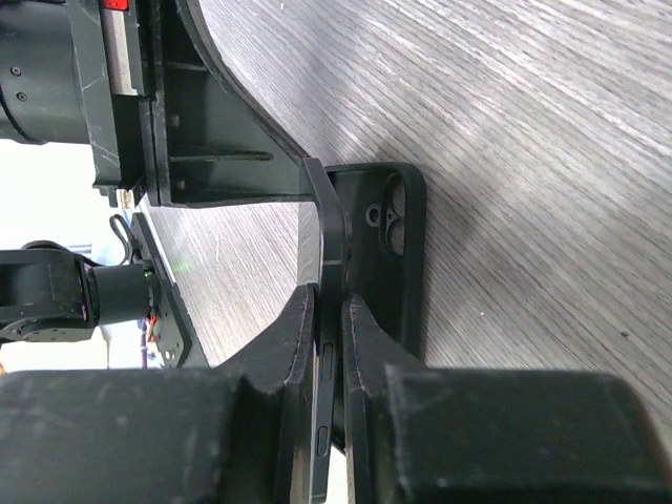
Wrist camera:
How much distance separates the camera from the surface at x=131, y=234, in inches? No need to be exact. 20 in
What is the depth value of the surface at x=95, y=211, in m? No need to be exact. 0.69 m
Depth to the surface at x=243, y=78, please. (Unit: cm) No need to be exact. 29 cm
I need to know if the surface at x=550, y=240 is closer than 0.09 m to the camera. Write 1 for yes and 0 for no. 0
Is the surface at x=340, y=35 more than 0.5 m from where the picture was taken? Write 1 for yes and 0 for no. 0
